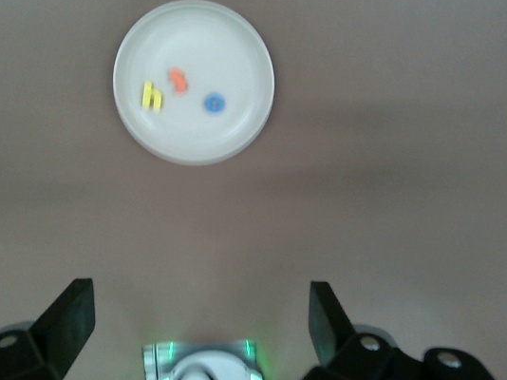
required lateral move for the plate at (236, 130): right
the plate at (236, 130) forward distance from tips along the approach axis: 33.2 centimeters
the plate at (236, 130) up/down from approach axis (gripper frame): 5.4 centimeters up
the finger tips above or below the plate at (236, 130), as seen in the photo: below
